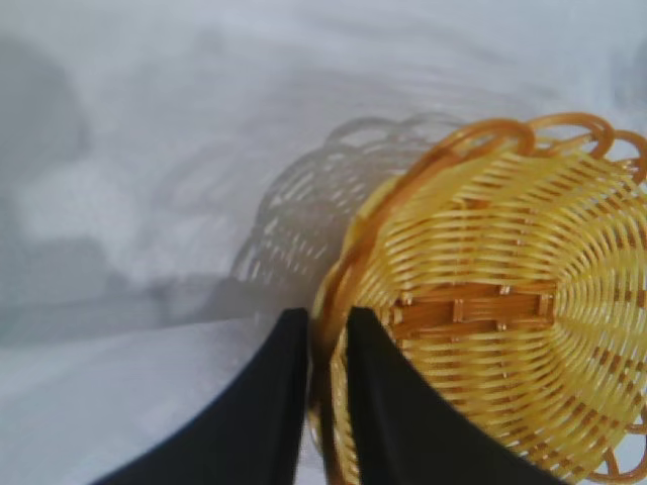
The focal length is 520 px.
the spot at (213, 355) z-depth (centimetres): 16
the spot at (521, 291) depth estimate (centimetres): 18
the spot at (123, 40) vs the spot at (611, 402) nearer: spot at (123, 40)
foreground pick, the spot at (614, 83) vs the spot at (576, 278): spot at (576, 278)
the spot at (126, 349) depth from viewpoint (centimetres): 14
